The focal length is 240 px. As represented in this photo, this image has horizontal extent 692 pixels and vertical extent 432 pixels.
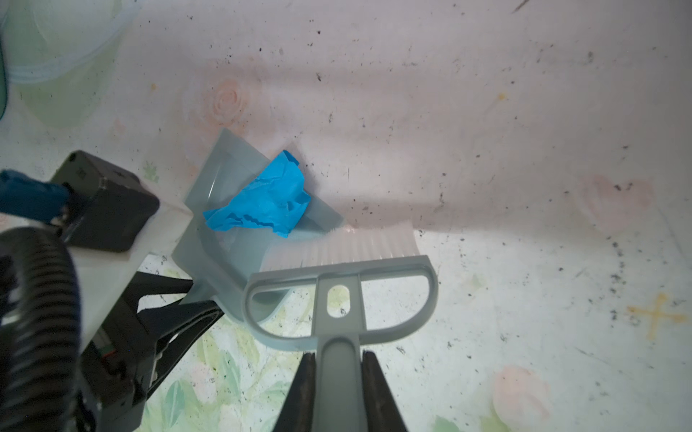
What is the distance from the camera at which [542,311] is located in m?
0.156

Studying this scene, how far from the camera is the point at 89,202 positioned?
9.8 centimetres

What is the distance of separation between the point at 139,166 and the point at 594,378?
1.321ft

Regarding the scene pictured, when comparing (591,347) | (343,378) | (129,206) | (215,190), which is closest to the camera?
(343,378)

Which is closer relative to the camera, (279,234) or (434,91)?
(434,91)

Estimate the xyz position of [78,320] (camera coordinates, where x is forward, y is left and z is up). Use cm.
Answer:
(6.7, 7.2, -2.4)

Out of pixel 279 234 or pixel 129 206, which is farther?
pixel 279 234

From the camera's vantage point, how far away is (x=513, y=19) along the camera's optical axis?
0.491 feet

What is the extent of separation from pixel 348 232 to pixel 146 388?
15.6 cm

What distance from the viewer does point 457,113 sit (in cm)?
16.2

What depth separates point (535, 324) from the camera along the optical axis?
6.19 inches

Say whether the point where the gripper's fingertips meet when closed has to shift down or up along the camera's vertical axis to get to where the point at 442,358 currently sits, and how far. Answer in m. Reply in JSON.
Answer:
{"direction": "down", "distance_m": 0.037}

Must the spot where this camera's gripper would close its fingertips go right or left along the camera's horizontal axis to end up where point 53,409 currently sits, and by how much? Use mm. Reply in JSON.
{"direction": "left", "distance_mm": 65}

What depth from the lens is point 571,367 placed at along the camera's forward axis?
0.153 m

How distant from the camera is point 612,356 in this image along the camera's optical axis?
0.482 ft

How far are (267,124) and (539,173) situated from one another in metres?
0.198

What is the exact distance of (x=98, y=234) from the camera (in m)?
0.104

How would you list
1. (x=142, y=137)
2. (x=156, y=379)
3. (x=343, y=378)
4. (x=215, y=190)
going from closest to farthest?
(x=343, y=378) < (x=156, y=379) < (x=215, y=190) < (x=142, y=137)

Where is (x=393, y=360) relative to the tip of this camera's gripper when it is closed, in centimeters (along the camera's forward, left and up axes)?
(9.1, -4.3, -4.4)

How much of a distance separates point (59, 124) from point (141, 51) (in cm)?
14.2

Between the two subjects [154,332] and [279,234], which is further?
[279,234]

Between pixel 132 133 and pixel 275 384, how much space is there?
0.890ft

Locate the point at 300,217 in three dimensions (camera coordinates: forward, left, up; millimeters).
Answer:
(194, 31, 8)

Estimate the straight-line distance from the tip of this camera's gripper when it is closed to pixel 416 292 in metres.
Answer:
0.101

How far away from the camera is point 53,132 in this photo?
0.921 ft

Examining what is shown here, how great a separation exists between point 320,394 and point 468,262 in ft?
0.447

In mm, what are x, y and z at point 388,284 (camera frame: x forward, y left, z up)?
(182, -37, -40)
